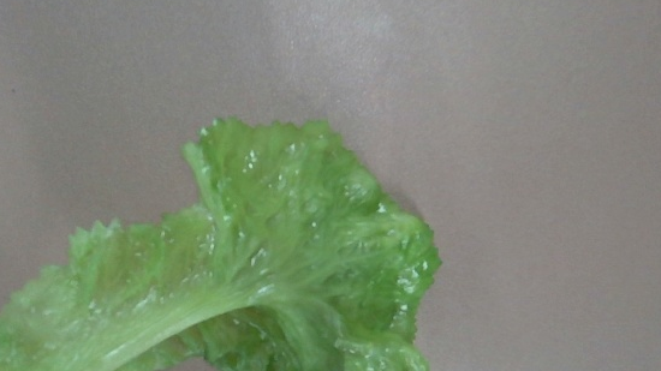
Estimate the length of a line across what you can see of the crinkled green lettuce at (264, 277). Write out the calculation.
Actual size ≈ 12.9 cm
Edges: (11, 298), (439, 263)
Size in the image = sqrt((439 - 11)^2 + (298 - 263)^2) = 429 px
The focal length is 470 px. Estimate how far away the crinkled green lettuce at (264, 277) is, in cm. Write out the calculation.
Depth = focal length * actual size / size in the image = 470 * 12.9 / 429 = 14.1 cm
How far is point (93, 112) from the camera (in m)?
0.180
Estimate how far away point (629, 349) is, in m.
0.211
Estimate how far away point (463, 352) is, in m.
0.206
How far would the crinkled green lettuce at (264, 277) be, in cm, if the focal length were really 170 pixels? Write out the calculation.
Depth = focal length * actual size / size in the image = 170 * 12.9 / 429 = 5.1 cm
